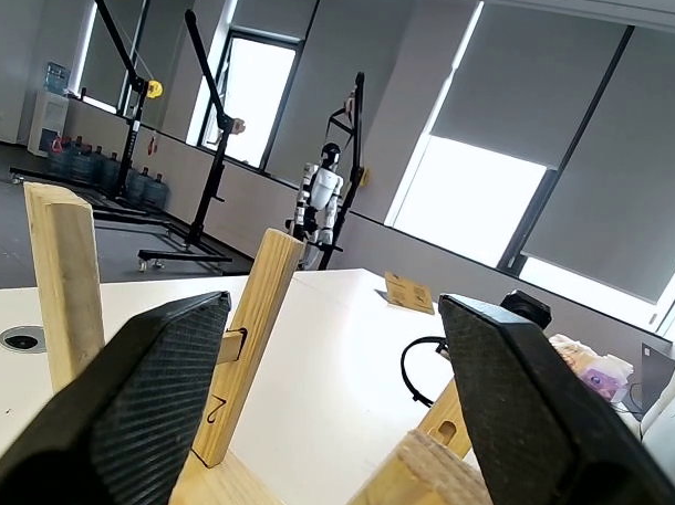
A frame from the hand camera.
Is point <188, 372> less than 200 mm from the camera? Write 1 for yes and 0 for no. 1
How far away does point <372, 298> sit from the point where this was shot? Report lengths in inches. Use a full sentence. Looking through the camera, point <372, 298> is about 44.4 in away.
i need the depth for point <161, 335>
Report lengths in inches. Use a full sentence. Measured from the camera, point <161, 335> is 2.6 in away.
